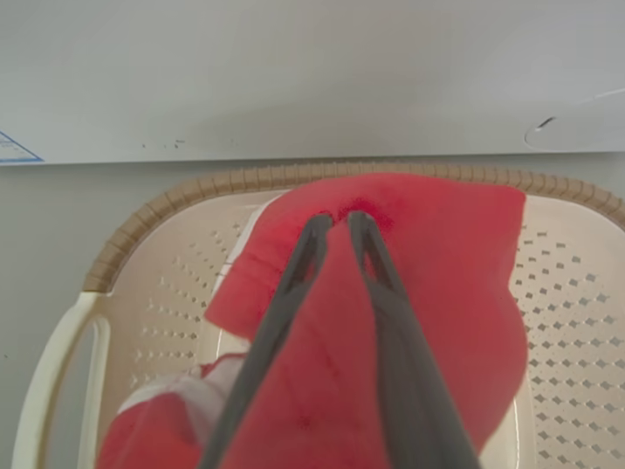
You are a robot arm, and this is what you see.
The spot at <110, 28> and the spot at <250, 142>: which of them is farther from the lens? Use a full sentence.

Of the spot at <110, 28> and the spot at <250, 142>, the camera is farther from the spot at <250, 142>.

Depth estimate for the spot at <295, 93>, please. Use a full sentence.

The scene depth at the spot at <295, 93> is 24.9 cm.

Distance from camera: which is greater, the spot at <533, 435> or the spot at <544, 178>? Use a full sentence.

Out of the spot at <533, 435> and the spot at <544, 178>, the one further from the camera is the spot at <533, 435>.

depth of the spot at <330, 60>
Use a full sentence.

The spot at <330, 60> has a depth from the camera of 22.0 cm.

Depth estimate for the spot at <451, 94>, please. Use a full sentence.

The depth of the spot at <451, 94> is 25.3 cm.

Measure how far the spot at <250, 142> and the spot at <544, 178> are from each other. Use a full sentence.

From the spot at <250, 142> to the spot at <544, 178> it is 19.8 cm.

